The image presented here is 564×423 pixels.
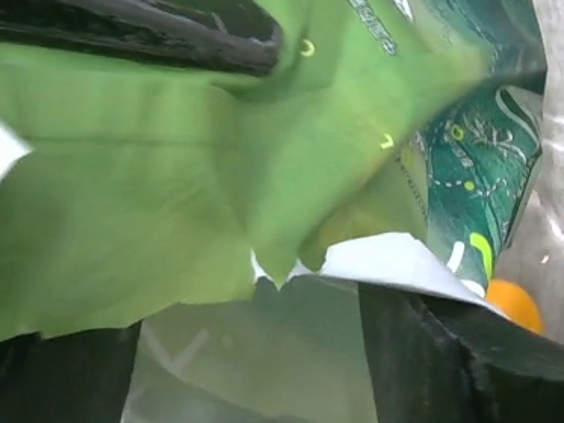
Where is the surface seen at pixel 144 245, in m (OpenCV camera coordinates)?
(-0.019, 0.005, 0.081)

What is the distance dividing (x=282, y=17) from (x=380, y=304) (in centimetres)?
5.6

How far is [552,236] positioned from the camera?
28.9 centimetres

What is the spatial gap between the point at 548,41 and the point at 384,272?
23.5 cm

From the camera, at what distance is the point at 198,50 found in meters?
0.081

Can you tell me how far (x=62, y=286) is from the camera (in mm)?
76

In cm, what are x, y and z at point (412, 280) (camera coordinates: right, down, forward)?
(2.1, 1.1, 9.9)

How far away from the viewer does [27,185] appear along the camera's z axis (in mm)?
70

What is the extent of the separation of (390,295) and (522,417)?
56 mm

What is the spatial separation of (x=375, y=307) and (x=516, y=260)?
19.9cm

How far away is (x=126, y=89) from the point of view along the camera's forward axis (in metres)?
0.076

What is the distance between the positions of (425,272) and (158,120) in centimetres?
5.2

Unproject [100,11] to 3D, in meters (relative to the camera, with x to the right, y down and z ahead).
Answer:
(-0.022, -0.024, 0.069)

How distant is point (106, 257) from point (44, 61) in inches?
1.03

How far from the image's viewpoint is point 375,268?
10.0 centimetres

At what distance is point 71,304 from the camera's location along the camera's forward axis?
77mm

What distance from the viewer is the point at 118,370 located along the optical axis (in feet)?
0.412

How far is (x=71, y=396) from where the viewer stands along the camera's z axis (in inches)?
3.83

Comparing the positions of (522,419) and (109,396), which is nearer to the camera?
(522,419)
